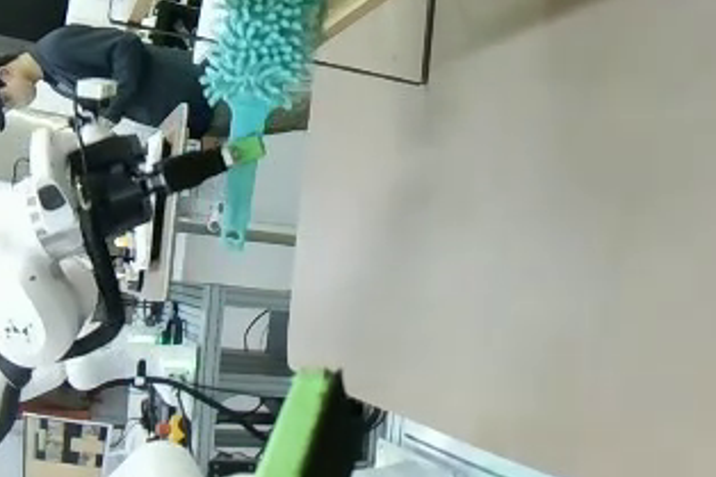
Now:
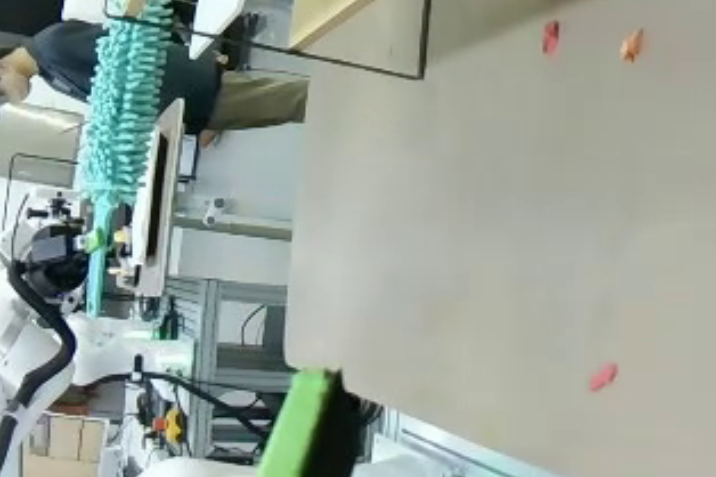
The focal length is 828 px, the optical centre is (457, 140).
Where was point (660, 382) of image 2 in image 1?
[661, 386]
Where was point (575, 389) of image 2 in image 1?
[578, 393]
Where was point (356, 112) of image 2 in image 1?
[360, 117]
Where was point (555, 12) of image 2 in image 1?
[557, 19]
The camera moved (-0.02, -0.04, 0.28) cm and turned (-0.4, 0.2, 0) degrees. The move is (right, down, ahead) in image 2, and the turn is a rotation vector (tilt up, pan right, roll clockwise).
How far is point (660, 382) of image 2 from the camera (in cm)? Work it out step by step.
Match in image 1: (661, 386)
Lens distortion: too large to triangulate
Estimated depth ≈ 55.1 cm
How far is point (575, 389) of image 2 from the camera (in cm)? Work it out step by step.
Match in image 1: (578, 393)
Lens distortion: too large to triangulate
Estimated depth ≈ 63.9 cm
